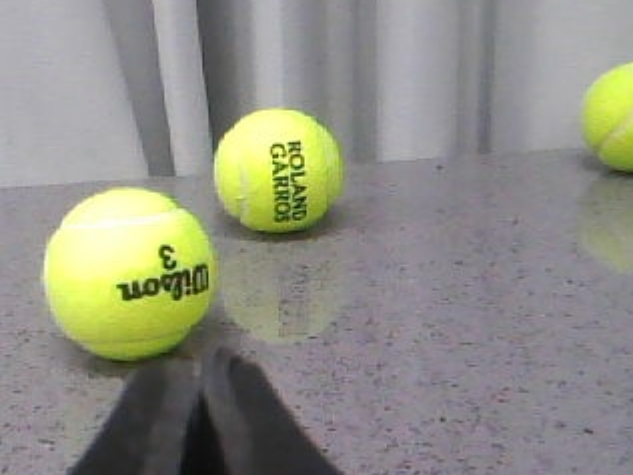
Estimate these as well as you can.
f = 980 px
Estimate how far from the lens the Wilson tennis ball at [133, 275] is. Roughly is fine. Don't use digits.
thirty-six centimetres

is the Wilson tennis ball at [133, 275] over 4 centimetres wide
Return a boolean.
true

